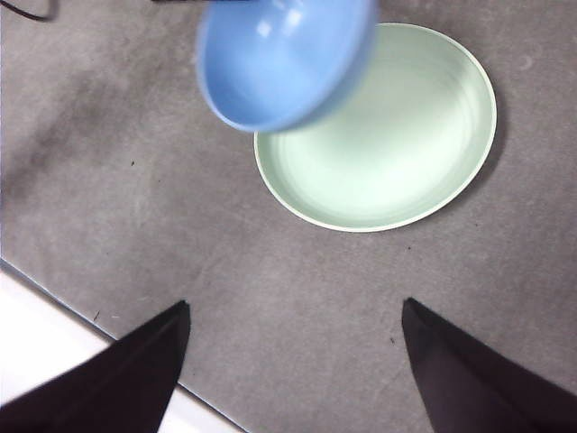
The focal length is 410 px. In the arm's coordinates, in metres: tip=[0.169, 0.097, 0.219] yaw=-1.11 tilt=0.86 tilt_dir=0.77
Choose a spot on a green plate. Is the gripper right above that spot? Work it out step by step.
Green plate: at (403, 146)
Going straight down, the gripper lands at: (385, 368)
Offset right in the picture ≈ 0.031 m
Offset up in the picture ≈ 0.178 m
Picture right, in the arm's axes = (cos(yaw), sin(yaw)) = (cos(-1.11), sin(-1.11)) = (0.445, -0.896)
Picture up, in the arm's axes = (-sin(yaw), cos(yaw)) = (0.896, 0.445)
Move = offset right × picture right + offset up × picture up = 0.031 × (0.445, -0.896) + 0.178 × (0.896, 0.445) = (0.173, 0.051) m
Target = tip + move = (0.169, 0.097) + (0.173, 0.051) = (0.342, 0.148) m
Length of the move = √(0.173² + 0.051²) = 0.180 m
Lined up (within 0.02 m)? 0.180 ≥ 0.02, so no
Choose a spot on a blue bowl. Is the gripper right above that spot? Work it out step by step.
Blue bowl: at (279, 62)
Going straight down, the gripper lands at: (385, 368)
Offset right in the picture ≈ -0.053 m
Offset up in the picture ≈ 0.221 m
Picture right, in the arm's axes = (cos(yaw), sin(yaw)) = (cos(-1.11), sin(-1.11)) = (0.445, -0.896)
Picture up, in the arm's axes = (-sin(yaw), cos(yaw)) = (0.896, 0.445)
Move = offset right × picture right + offset up × picture up = -0.053 × (0.445, -0.896) + 0.221 × (0.896, 0.445) = (0.174, 0.146) m
Target = tip + move = (0.169, 0.097) + (0.174, 0.146) = (0.343, 0.243) m
Length of the move = √(0.174² + 0.146²) = 0.227 m
Lined up (within 0.02 m)? 0.227 ≥ 0.02, so no
